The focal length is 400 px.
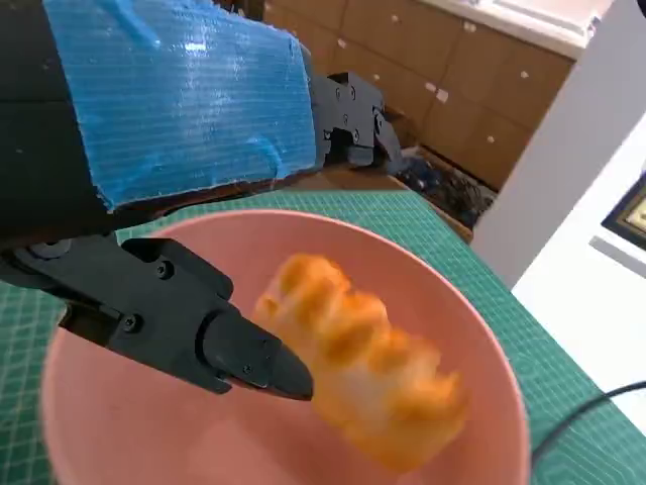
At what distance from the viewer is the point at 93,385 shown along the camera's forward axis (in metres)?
0.159

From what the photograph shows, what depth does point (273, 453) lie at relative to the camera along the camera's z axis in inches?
8.66

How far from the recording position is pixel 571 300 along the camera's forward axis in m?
0.956

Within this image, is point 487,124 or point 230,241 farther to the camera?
point 487,124

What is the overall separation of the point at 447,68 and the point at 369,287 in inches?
67.00

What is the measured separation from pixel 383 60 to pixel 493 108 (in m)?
0.630

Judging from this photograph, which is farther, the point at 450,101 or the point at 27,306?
the point at 450,101

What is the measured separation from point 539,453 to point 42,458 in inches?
11.51

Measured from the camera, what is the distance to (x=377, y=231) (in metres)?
0.428

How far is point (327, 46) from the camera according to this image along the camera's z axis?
2.149 m

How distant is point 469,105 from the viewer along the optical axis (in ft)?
5.396

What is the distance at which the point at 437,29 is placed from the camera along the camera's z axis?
169.9 cm

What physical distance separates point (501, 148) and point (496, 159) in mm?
50

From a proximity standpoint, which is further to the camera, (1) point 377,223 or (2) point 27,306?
(1) point 377,223

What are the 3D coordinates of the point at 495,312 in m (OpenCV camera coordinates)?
(0.161, 0.063, 0.366)

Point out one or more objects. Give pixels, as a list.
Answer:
- bread (359, 374)

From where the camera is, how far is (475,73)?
1600mm

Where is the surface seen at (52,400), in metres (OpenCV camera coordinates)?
(-0.091, 0.053, 0.133)
